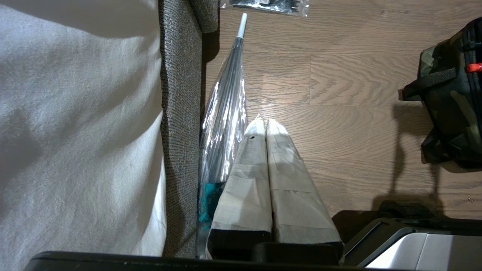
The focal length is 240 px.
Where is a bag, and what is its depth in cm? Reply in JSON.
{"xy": [446, 87], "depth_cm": 54.3}
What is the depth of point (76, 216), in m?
0.15
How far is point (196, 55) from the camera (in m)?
0.46
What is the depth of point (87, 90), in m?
0.16
